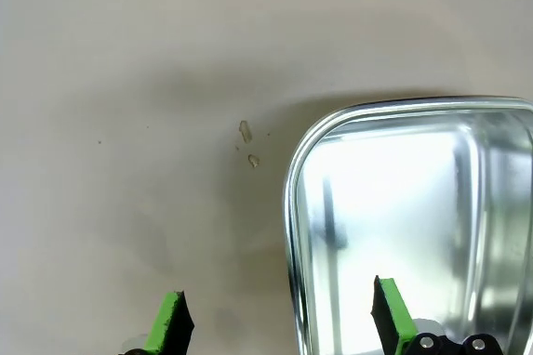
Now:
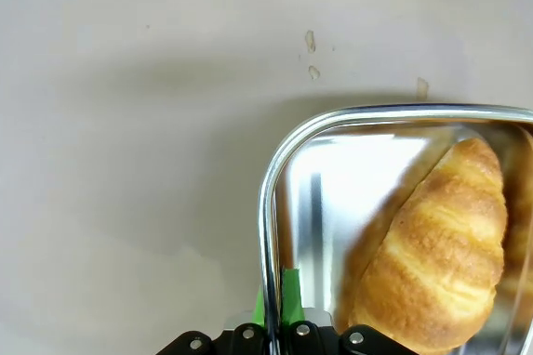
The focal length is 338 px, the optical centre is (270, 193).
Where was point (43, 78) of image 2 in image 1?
[30, 192]
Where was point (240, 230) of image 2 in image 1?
[218, 300]
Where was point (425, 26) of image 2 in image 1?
[362, 81]
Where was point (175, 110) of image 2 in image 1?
[142, 209]
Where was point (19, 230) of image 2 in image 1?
[40, 315]
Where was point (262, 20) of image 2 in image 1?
[200, 117]
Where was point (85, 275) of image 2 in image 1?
[100, 345]
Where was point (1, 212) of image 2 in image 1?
[22, 301]
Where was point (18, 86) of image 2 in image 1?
[11, 200]
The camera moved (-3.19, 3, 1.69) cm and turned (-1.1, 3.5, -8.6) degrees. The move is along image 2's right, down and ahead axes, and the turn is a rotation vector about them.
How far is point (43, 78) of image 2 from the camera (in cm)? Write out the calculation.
In image 1: (30, 192)
Lens distortion: too large to triangulate
Estimated depth ≈ 12.7 cm
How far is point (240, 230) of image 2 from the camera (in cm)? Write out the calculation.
In image 1: (218, 300)
Lens distortion: small
Without the rotation = (218, 300) rotated by (1.1, -3.5, 8.6) degrees = (182, 284)
Parallax in x = 182 − 240 = -58 px
Pixels from centre = 182 − 270 = -88 px
Depth = (focal length × move right − pixels from centre × move ahead) / parallax = (338 × (-3.19) − (-88) × 1.69) / (-58) = (-1078.22 − (-148.72)) / (-58) = -929.5 / (-58) = 16.0 cm
